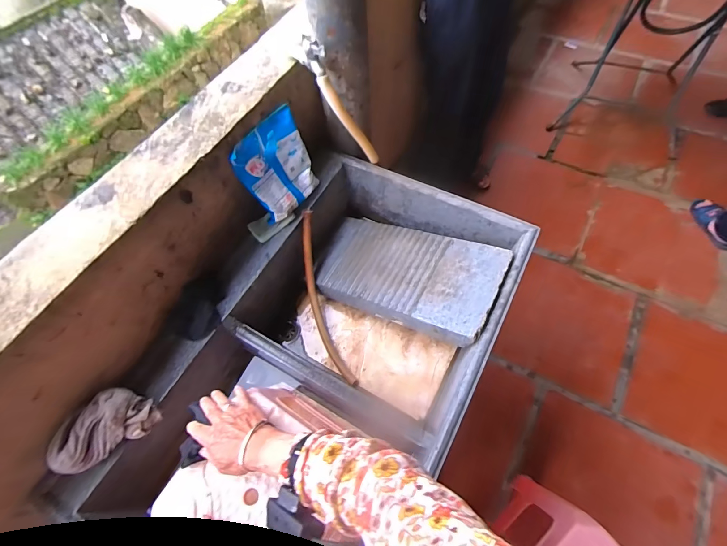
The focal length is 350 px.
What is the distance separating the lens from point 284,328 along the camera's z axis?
0.89 meters

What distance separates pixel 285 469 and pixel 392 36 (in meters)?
1.21

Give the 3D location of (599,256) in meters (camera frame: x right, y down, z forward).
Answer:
(1.165, -0.081, 1.732)

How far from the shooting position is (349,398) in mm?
684

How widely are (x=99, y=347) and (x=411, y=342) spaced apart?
626 millimetres

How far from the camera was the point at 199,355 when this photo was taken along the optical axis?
701 millimetres

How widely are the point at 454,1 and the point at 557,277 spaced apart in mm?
1167

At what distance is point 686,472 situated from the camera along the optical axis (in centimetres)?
136.6

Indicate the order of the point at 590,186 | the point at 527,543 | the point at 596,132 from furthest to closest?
1. the point at 596,132
2. the point at 590,186
3. the point at 527,543

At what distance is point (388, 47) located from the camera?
113.4 centimetres

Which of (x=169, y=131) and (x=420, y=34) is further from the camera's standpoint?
(x=420, y=34)

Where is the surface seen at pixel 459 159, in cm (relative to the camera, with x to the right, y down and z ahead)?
(40.9, -47.9, 148.5)

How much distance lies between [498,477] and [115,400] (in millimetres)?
1277

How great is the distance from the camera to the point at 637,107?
2083mm

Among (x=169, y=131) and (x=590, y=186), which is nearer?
(x=169, y=131)

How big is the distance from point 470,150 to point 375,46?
63.2 centimetres

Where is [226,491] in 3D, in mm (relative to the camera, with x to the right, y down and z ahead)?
(-200, 319, 513)

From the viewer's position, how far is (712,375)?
59.11 inches

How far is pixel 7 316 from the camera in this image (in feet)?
1.58

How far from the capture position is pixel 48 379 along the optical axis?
0.55m

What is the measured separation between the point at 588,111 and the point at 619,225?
0.93m

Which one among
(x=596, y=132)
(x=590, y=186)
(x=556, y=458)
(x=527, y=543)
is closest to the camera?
(x=527, y=543)

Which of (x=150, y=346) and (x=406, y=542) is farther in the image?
(x=150, y=346)
